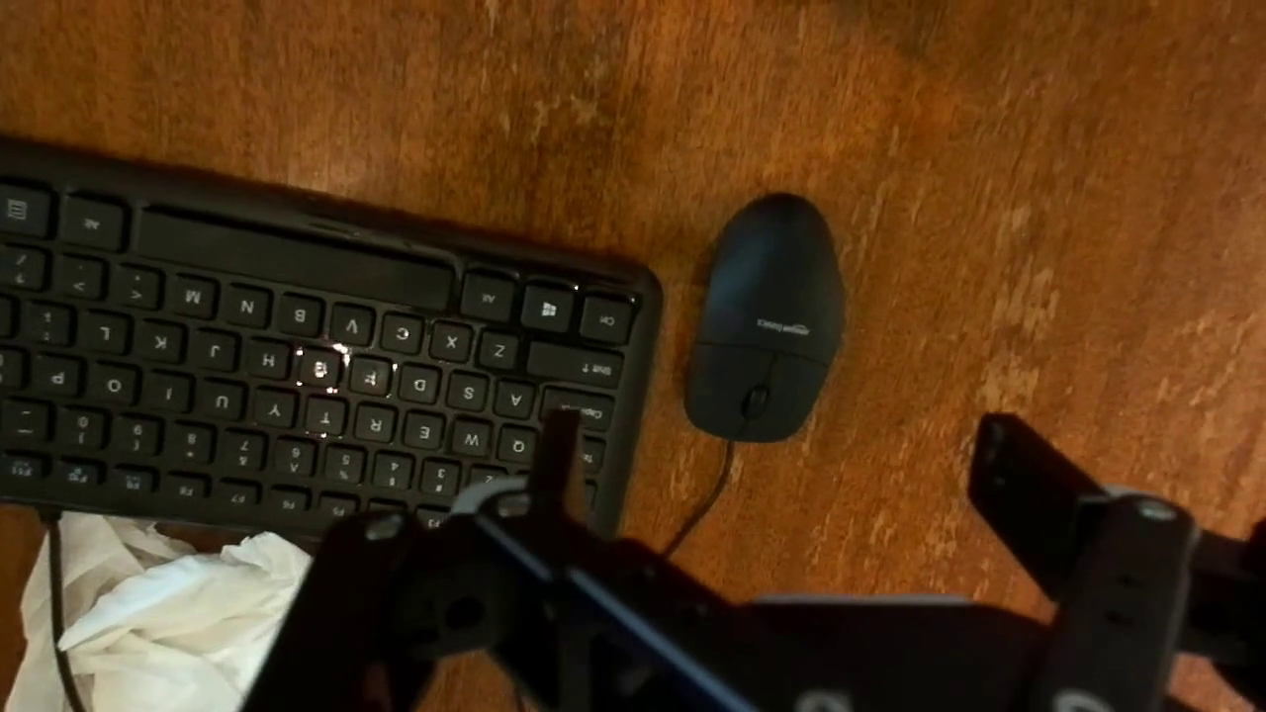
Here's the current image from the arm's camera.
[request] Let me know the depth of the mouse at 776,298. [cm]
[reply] I'd estimate 28.7cm.
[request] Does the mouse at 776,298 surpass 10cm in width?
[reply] No.
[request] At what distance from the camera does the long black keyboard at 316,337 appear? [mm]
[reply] That's 278mm.
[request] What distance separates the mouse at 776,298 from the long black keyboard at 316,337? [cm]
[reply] approx 17.9cm
